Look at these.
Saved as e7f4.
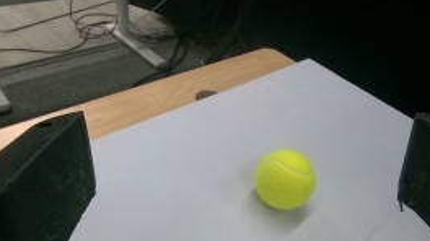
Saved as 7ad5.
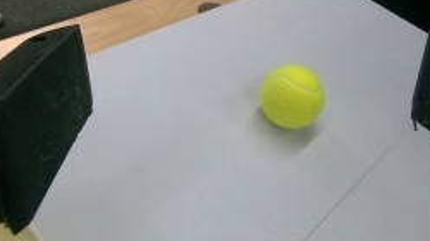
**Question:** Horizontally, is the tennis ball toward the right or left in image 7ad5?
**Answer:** right

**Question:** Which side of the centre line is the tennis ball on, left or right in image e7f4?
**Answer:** right

